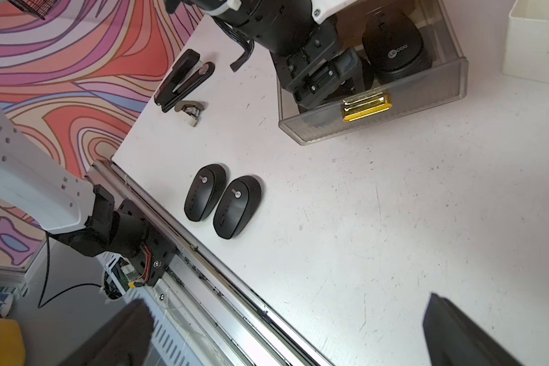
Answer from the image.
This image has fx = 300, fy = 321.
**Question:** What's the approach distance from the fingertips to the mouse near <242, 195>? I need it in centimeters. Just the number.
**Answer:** 30.9

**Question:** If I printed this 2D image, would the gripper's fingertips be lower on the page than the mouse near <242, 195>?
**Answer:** yes

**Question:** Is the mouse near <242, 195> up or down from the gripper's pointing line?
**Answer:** down

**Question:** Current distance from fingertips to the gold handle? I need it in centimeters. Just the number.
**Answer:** 26.2

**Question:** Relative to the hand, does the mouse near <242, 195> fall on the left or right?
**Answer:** left

